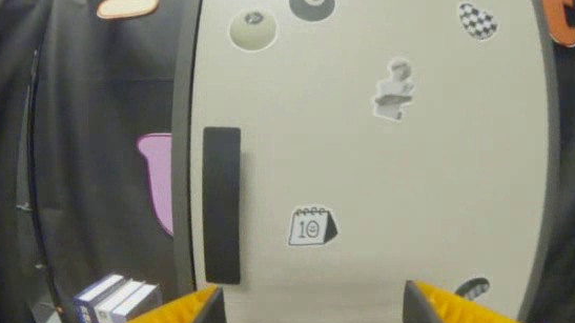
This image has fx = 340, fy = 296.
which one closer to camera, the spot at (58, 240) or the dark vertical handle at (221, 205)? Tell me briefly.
the dark vertical handle at (221, 205)
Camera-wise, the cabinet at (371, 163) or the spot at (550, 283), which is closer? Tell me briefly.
Going with the cabinet at (371, 163).
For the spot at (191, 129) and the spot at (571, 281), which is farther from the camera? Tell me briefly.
the spot at (571, 281)
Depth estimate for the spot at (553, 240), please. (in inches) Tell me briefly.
Maybe 30.6 inches.
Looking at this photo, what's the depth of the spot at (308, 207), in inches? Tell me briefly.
About 11.6 inches.
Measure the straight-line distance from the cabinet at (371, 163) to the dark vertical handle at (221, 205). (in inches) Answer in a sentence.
It's about 5.2 inches.
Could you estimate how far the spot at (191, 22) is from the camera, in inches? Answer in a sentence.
Its depth is about 11.5 inches.
